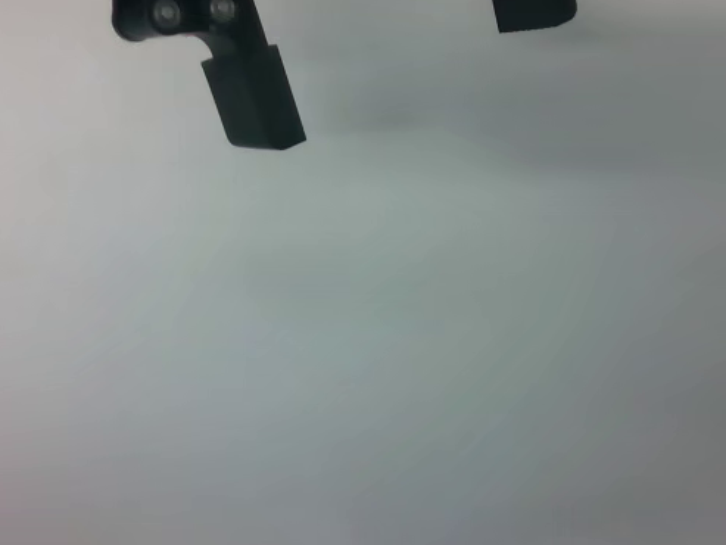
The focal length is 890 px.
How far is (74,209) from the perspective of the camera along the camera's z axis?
0.252 metres

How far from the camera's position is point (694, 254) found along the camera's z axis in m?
0.239

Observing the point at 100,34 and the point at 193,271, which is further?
the point at 100,34

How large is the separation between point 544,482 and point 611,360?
1.44 inches

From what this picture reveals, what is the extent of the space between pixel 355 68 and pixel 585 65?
0.067 meters

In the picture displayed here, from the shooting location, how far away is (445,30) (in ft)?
0.890

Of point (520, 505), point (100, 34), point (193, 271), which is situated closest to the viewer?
point (520, 505)

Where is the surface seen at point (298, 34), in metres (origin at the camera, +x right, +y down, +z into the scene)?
(-0.020, -0.072, 0.273)

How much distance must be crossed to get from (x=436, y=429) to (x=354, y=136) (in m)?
0.089

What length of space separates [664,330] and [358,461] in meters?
0.086

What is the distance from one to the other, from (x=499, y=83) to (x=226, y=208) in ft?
0.288

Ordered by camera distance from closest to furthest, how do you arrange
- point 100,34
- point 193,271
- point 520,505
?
1. point 520,505
2. point 193,271
3. point 100,34

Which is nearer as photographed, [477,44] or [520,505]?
[520,505]

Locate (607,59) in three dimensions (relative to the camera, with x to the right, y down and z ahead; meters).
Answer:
(0.071, -0.062, 0.265)

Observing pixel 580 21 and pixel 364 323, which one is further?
pixel 580 21

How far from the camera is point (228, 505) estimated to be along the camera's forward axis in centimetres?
21.8

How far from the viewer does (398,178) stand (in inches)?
9.93

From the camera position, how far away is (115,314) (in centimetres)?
23.9

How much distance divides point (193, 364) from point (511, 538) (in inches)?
3.60

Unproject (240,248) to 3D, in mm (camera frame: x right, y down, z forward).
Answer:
(-34, -7, 246)

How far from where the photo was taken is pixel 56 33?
0.277 meters

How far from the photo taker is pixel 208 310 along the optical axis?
23.9cm

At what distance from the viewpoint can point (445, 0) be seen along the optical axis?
0.905 feet
